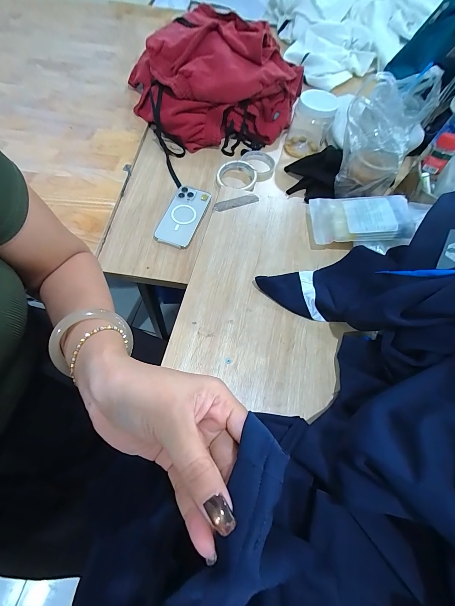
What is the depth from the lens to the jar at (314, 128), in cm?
69.4
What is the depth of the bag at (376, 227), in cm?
52.1
